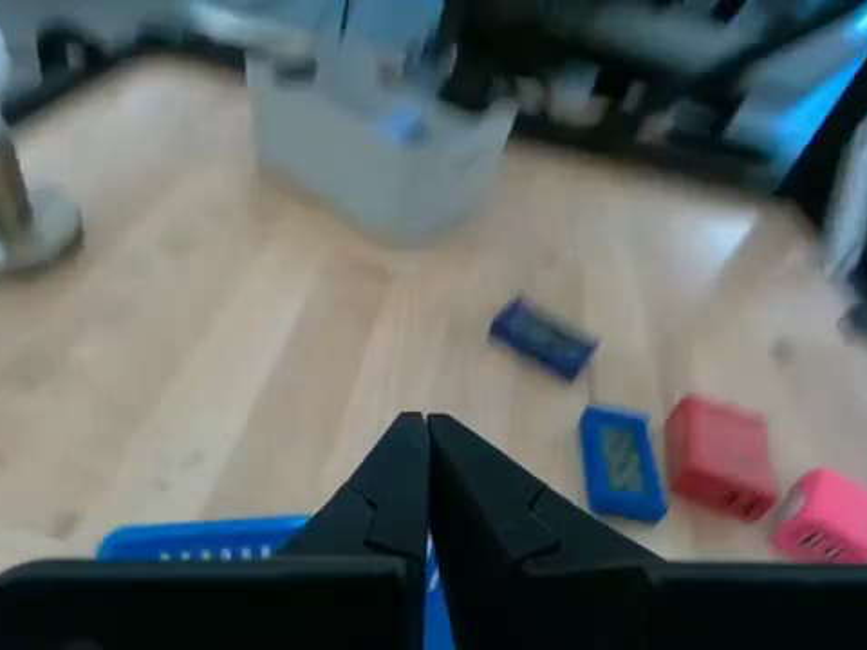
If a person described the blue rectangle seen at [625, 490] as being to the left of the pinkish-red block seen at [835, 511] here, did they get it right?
yes

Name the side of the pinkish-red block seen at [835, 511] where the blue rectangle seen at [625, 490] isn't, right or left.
right

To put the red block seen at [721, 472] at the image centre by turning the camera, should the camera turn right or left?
right

